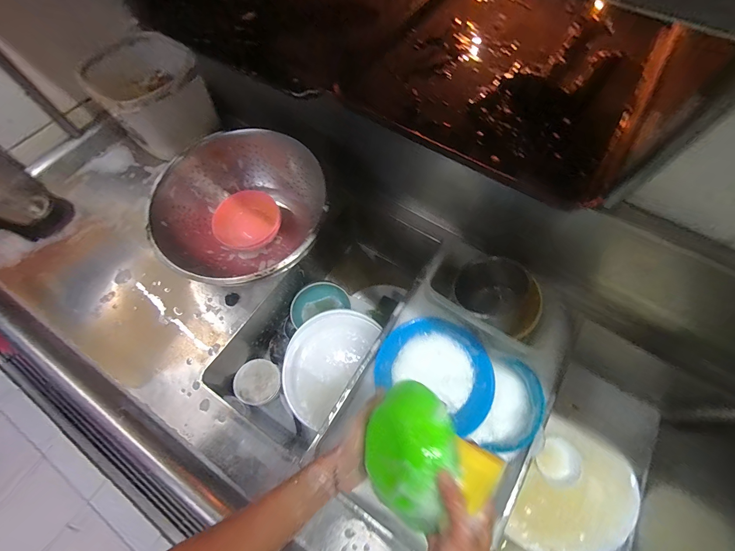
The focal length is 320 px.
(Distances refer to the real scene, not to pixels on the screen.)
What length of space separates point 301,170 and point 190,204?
0.778 ft

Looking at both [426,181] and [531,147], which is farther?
[426,181]

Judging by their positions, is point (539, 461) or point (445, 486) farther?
point (539, 461)

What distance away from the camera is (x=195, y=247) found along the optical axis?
64.2cm

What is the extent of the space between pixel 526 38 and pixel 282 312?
2.722 feet

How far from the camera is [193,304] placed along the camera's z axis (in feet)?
2.140

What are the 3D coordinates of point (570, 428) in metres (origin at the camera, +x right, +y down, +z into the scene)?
(0.477, 0.360, 0.743)

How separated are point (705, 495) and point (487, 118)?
0.806m

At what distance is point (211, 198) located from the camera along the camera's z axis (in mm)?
686

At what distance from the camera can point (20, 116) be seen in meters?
0.690

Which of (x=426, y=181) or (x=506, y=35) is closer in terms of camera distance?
(x=506, y=35)

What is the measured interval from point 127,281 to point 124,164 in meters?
0.364

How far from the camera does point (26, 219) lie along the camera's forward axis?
67.3cm

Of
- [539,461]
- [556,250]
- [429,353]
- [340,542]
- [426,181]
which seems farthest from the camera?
[426,181]

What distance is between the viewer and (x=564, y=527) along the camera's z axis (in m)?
0.667

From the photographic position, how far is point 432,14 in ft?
2.167

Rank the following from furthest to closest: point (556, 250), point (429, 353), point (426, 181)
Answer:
1. point (426, 181)
2. point (556, 250)
3. point (429, 353)

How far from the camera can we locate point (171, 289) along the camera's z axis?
0.667m

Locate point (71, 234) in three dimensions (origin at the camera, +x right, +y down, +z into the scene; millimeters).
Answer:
(-669, -92, 718)

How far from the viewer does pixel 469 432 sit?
1.854 feet

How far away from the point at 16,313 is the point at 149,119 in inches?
18.93

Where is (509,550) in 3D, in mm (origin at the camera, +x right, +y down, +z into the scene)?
(296, 573, 658)

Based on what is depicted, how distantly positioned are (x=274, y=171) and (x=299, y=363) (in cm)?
43.3
